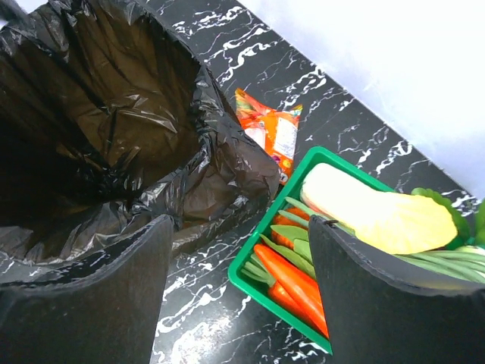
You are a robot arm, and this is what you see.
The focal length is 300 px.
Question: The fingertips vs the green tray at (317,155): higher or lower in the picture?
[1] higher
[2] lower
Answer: 2

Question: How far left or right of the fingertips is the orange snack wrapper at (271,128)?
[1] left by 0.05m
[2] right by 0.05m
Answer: 2

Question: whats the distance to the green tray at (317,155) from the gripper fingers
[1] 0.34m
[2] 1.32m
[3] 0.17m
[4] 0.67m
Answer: 1

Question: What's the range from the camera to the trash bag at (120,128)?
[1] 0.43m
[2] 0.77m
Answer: 1

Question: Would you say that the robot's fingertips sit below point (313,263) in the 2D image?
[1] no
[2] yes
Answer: 1

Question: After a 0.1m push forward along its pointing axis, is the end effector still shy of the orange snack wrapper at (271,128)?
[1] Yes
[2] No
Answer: 1

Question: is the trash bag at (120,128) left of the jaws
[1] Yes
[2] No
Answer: 1

